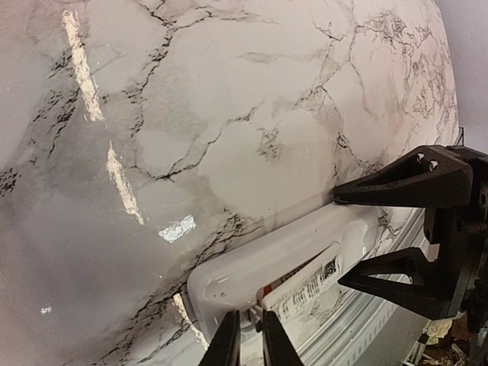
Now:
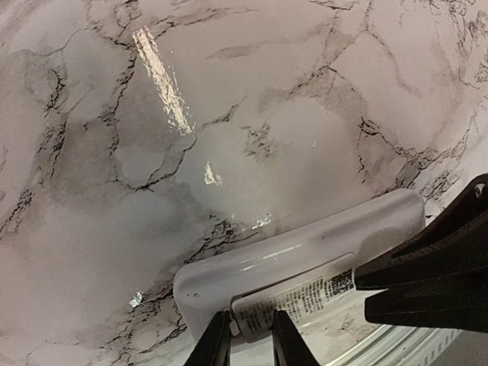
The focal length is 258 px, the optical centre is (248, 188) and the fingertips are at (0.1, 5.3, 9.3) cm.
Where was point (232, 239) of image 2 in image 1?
[240, 232]
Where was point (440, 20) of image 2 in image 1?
[395, 59]
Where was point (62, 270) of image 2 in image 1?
[52, 275]
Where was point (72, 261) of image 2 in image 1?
[66, 263]
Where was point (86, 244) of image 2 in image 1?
[88, 241]
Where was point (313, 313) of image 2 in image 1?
[312, 298]
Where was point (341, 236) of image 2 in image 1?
[329, 229]
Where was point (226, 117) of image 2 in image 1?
[247, 116]
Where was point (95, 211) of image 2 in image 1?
[105, 201]
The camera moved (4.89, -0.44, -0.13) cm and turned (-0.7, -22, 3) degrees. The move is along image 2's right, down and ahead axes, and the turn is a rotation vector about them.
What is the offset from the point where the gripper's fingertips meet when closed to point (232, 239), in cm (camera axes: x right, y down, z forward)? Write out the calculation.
Same point in image 1: (240, 232)
Lens distortion: small
Without the rotation = (240, 232) rotated by (0.7, 22, -3) degrees = (345, 229)
Parallax in x = 345 − 232 = 113 px
Pixels from centre = 345 − 248 = 97 px
Depth = (focal length × move right − pixels from centre × move ahead) / parallax = (258 × 4.89 − 97 × (-0.13)) / 113 = (1261.62 − (-12.61)) / 113 = 1274.23 / 113 = 11.3 cm
Right of the camera = (x − centre x) × depth / focal length = (232 − 248) × 11.3 / 258 = -0.7 cm
Down from the camera = (y − centre y) × depth / focal length = (239 − 188) × 11.3 / 258 = 2.2 cm
Offset = (right, down, depth) − fingertips = (-0.7, 2.2, 11.3) − (0.1, 5.3, 9.3) = (-0.8, -3.1, 2.0) cm
Between the fingers? no
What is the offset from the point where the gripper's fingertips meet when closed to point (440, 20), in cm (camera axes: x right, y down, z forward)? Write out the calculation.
Same point in image 1: (395, 59)
Lens distortion: too large to triangulate
Estimated depth ≈ 13.1 cm
Right of the camera ≈ 14.8 cm
Down from the camera ≈ -12.9 cm
Offset = (right, down, depth) − fingertips = (14.8, -12.9, 13.1) − (0.1, 5.3, 9.3) = (14.7, -18.2, 3.8) cm
Between the fingers? no
